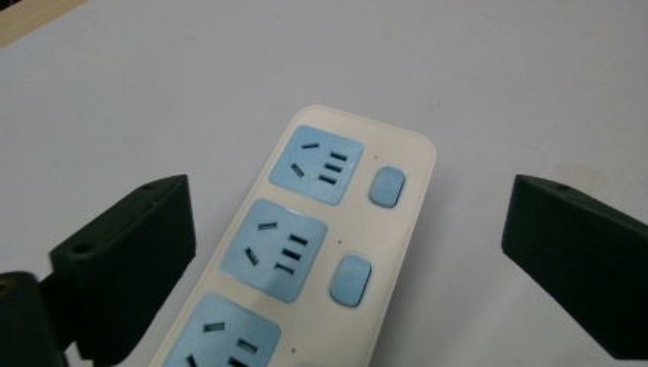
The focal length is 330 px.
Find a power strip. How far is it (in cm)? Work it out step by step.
Pixel: (336, 253)
Edges: (227, 231), (393, 287)
Span in pixels = √((393 − 227)² + (287 − 231)²) = 175 px
Physical span ≈ 7.0 cm
Depth = focal length × physical span ÷ span in pixels = 330 × 7.0 ÷ 175 = 13.2 cm
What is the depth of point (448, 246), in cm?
15.7
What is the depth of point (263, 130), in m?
0.20
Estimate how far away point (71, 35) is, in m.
0.25
